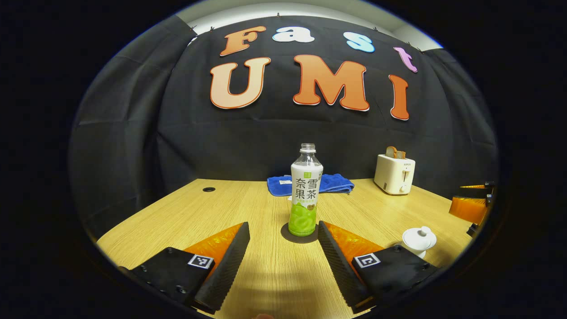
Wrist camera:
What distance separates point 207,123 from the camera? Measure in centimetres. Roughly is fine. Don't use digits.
fifty-two centimetres
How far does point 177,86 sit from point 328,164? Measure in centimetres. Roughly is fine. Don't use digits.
eighty-one centimetres
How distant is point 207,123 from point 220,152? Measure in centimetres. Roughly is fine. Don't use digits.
fifteen centimetres
